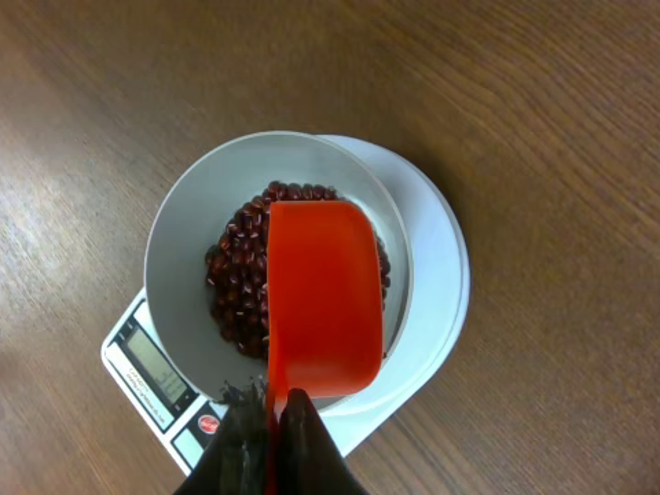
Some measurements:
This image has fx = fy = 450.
Q1. If I flick the scale seen at (180, 414) sideways toward whichever left-or-right border of the image is closest, does it go right or left?
A1. left

Q2. Would turning the camera right swing it away from or toward the scale seen at (180, 414)?
A2. away from

